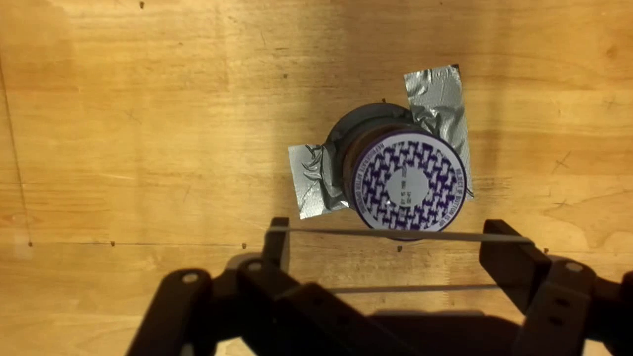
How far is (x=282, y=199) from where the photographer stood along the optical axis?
1.163 feet

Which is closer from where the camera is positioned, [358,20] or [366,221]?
[366,221]

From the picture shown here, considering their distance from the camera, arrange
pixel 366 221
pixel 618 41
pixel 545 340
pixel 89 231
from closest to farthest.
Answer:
pixel 545 340 < pixel 366 221 < pixel 618 41 < pixel 89 231

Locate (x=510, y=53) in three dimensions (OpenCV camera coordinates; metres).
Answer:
(0.171, -0.113, 0.323)

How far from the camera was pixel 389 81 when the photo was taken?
0.331 meters

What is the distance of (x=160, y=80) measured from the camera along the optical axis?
0.339 m

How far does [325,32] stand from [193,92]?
0.134 m

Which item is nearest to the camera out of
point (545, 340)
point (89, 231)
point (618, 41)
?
point (545, 340)

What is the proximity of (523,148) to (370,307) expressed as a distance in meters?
0.215

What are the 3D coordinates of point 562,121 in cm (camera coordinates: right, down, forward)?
(22.3, -5.4, 33.2)

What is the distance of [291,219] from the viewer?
0.358 m

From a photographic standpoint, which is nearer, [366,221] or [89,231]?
[366,221]

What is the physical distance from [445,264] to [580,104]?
0.627 feet

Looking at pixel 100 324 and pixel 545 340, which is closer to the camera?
pixel 545 340

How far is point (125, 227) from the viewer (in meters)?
0.365

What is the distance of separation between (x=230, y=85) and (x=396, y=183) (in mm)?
202

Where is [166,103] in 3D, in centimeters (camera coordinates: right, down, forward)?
(-14.3, -7.2, 34.2)

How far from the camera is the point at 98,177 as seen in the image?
35.7 centimetres

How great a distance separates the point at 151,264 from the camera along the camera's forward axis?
0.371 metres

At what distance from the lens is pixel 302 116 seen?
340 mm

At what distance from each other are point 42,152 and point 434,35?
38.8 cm

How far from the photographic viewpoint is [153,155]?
0.351 metres

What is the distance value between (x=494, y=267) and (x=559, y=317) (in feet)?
0.217
